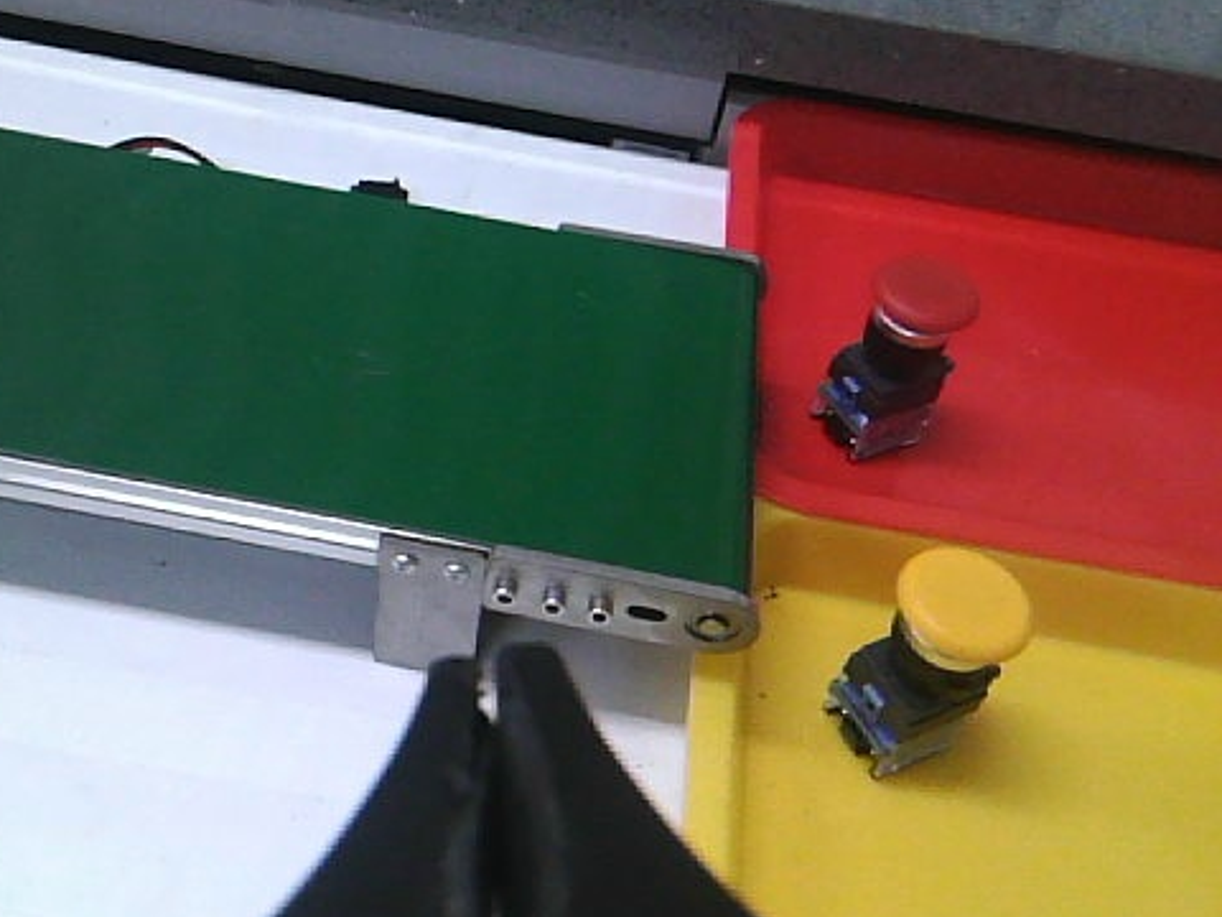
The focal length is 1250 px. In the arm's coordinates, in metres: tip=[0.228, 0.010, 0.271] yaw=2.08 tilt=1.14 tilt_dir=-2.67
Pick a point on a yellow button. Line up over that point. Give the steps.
Yellow button: pixel (963, 604)
Spot straight below the gripper: below the image
Offset right in the image: about 0.142 m
Offset up in the image: about 0.150 m
Image right, in the arm's axes = (cos(yaw), sin(yaw)) = (cos(2.08), sin(2.08)) = (-0.487, 0.873)
Image up, in the arm's axes = (-sin(yaw), cos(yaw)) = (-0.873, -0.487)
Move = offset right * image right + offset up * image up = 0.142 * (-0.487, 0.873) + 0.150 * (-0.873, -0.487) = (-0.200, 0.051) m
Target = tip + move = (0.228, 0.010) + (-0.200, 0.051) = (0.028, 0.061) m
Distance to move = sqrt((-0.200)^2 + 0.051^2) = 0.206 m
Lined up to begin with (within 0.02 m)? 0.206 >= 0.02, so no
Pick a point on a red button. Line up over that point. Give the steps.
Red button: pixel (925, 296)
Spot straight below the gripper: below the image
Offset right in the image: about 0.163 m
Offset up in the image: about 0.280 m
Image right, in the arm's axes = (cos(yaw), sin(yaw)) = (cos(2.08), sin(2.08)) = (-0.487, 0.873)
Image up, in the arm's axes = (-sin(yaw), cos(yaw)) = (-0.873, -0.487)
Move = offset right * image right + offset up * image up = 0.163 * (-0.487, 0.873) + 0.280 * (-0.873, -0.487) = (-0.324, 0.006) m
Target = tip + move = (0.228, 0.010) + (-0.324, 0.006) = (-0.096, 0.016) m
Distance to move = sqrt((-0.324)^2 + 0.006^2) = 0.324 m
Lined up to begin with (within 0.02 m)? 0.324 >= 0.02, so no
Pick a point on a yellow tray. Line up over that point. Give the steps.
Yellow tray: pixel (1083, 877)
Spot straight below the gripper: below the image
Offset right in the image: about 0.192 m
Offset up in the image: about 0.107 m
Image right, in the arm's axes = (cos(yaw), sin(yaw)) = (cos(2.08), sin(2.08)) = (-0.487, 0.873)
Image up, in the arm's axes = (-sin(yaw), cos(yaw)) = (-0.873, -0.487)
Move = offset right * image right + offset up * image up = 0.192 * (-0.487, 0.873) + 0.107 * (-0.873, -0.487) = (-0.187, 0.116) m
Target = tip + move = (0.228, 0.010) + (-0.187, 0.116) = (0.041, 0.126) m
Distance to move = sqrt((-0.187)^2 + 0.116^2) = 0.220 m
Lined up to begin with (within 0.02 m)? 0.220 >= 0.02, so no
